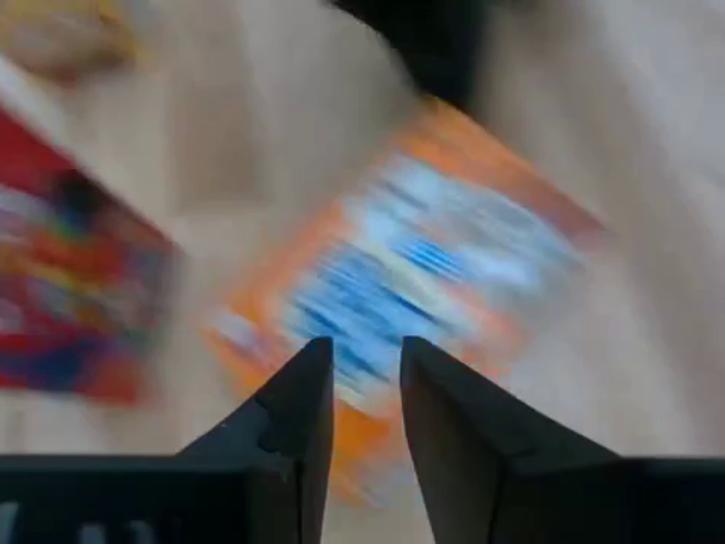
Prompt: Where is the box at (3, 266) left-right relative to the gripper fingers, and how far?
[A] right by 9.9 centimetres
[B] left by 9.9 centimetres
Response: B

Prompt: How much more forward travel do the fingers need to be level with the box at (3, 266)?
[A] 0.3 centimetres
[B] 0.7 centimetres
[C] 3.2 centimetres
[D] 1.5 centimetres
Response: C

